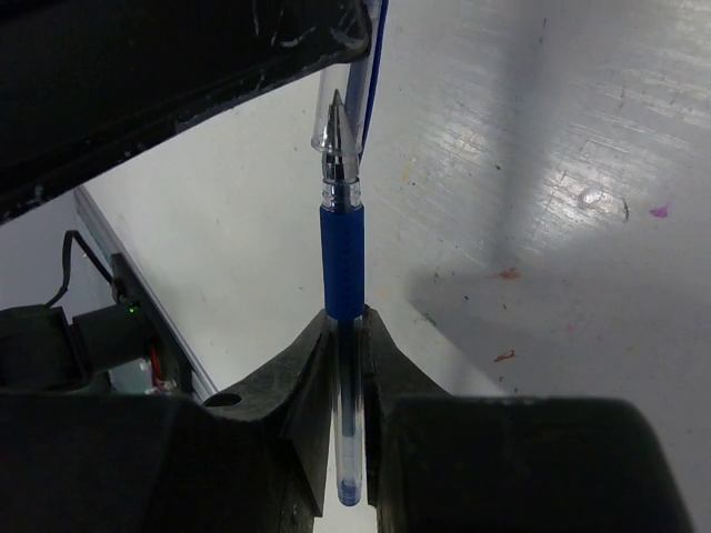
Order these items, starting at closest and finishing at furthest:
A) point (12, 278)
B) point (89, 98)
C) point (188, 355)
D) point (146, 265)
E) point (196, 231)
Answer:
point (89, 98) < point (196, 231) < point (188, 355) < point (146, 265) < point (12, 278)

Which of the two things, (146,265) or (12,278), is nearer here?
(146,265)

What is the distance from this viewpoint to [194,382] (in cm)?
41.3

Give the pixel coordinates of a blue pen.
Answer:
[341,254]

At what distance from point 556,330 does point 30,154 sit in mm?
122

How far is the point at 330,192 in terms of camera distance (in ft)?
0.31

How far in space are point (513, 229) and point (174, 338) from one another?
38.4cm

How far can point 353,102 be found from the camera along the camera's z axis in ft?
0.27

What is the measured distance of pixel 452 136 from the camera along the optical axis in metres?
0.13

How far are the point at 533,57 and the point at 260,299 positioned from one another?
196 millimetres

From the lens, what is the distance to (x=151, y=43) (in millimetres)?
66

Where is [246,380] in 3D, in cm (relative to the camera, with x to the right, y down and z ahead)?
(-2.3, 2.3, 8.5)

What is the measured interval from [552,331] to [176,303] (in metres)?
0.35

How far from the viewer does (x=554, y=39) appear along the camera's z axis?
0.329ft

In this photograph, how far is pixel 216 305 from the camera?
1.039ft

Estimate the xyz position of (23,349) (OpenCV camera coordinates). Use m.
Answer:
(-0.293, 0.073, 0.371)

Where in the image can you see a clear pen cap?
(321,126)

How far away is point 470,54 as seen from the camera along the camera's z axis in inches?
4.61

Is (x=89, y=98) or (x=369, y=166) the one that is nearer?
(x=89, y=98)
